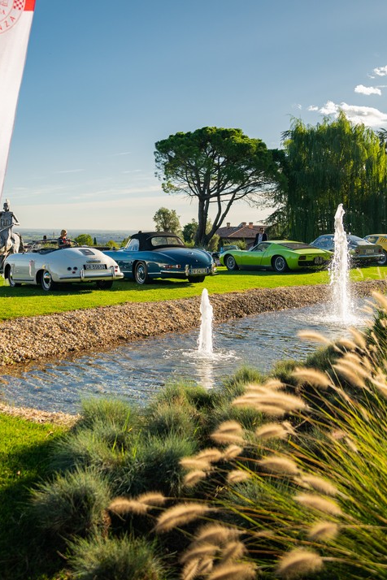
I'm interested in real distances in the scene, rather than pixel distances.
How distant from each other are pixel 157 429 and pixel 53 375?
4618mm

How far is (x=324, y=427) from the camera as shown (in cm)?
449

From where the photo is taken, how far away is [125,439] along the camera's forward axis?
448 centimetres

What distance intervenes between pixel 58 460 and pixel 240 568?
8.06ft

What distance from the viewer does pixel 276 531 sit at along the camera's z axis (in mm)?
2619

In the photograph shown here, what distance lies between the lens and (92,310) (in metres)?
12.5

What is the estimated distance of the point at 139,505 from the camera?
2440mm

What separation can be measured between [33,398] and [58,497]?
4311 mm

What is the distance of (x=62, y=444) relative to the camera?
436cm

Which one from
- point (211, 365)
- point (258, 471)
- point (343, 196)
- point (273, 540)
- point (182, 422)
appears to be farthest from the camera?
point (343, 196)

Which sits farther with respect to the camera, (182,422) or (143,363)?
(143,363)

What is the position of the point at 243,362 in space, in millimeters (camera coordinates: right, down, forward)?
(792, 1153, 9659)

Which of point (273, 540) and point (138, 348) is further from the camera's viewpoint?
point (138, 348)

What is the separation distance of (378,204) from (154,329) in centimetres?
2659

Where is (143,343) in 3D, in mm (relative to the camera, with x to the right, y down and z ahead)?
(-1000, 1033, 11583)

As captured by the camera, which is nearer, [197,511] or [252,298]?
[197,511]

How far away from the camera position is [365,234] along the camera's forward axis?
116ft

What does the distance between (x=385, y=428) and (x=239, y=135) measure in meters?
42.1

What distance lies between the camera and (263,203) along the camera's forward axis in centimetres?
4392

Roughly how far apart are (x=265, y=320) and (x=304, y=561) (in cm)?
1281

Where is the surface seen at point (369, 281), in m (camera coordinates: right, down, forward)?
(5.96, -0.35, 20.39)

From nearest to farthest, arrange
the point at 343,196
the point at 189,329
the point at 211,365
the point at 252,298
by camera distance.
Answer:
the point at 211,365 < the point at 189,329 < the point at 252,298 < the point at 343,196

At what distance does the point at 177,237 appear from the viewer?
19.2m
